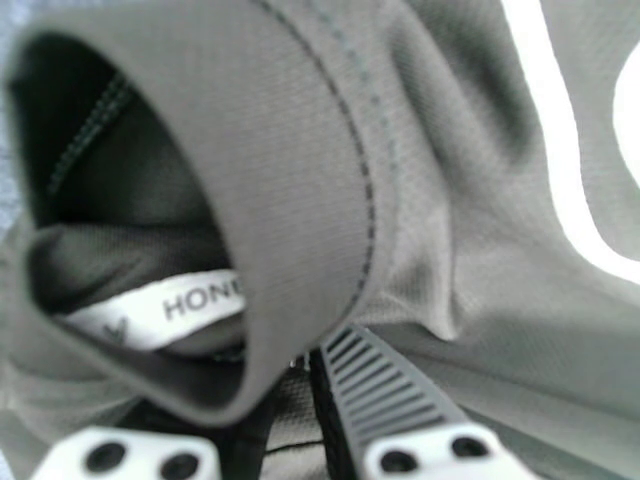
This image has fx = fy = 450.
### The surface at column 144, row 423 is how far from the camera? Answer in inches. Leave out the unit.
3.2

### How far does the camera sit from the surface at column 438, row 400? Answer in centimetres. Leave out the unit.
8.6

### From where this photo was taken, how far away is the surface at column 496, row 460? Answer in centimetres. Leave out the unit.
7.1

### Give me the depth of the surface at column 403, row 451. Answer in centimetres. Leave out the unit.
7.4

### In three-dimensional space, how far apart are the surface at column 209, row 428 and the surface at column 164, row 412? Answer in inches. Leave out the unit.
0.4

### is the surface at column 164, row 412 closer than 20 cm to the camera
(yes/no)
Yes.

